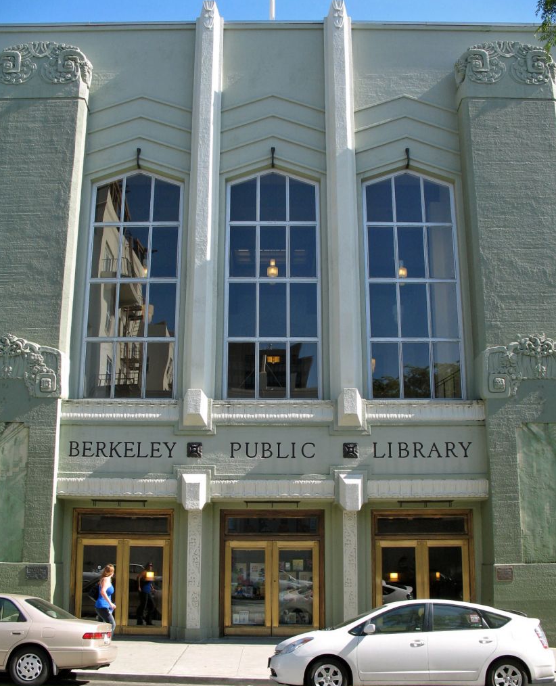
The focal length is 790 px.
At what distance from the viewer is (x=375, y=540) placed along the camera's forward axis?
642 inches

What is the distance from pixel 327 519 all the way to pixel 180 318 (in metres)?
5.33

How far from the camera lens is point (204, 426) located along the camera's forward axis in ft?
53.3

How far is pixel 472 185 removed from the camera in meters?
17.3

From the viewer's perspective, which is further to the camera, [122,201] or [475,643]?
[122,201]

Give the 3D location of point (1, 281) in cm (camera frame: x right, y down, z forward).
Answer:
(-597, -132, 1698)

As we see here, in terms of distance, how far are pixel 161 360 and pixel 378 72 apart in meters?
8.43

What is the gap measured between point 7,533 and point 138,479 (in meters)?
2.79

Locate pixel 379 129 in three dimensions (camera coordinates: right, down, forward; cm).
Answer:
(233, -492, 1814)

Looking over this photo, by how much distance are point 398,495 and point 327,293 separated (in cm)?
459

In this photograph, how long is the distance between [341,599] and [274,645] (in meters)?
1.61

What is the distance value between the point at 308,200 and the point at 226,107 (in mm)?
2865

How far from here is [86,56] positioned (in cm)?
1851

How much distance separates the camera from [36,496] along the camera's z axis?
52.3 feet

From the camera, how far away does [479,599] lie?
15979 millimetres

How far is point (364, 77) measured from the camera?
18434 mm

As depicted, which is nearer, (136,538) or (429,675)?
(429,675)

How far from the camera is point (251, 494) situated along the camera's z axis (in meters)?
16.0

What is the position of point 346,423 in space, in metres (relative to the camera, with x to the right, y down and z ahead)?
(1.42, 1.65, 16.22)

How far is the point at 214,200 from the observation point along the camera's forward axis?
17.5 metres
